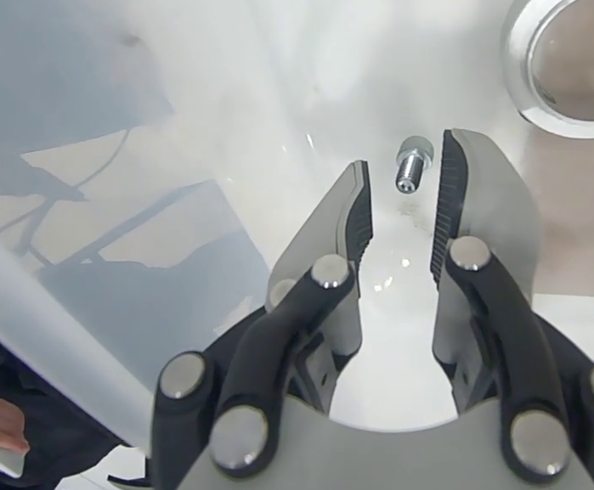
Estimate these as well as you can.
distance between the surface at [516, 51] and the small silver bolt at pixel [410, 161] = 5 cm
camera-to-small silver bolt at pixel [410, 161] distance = 13 cm
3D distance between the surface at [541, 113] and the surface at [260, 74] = 9 cm
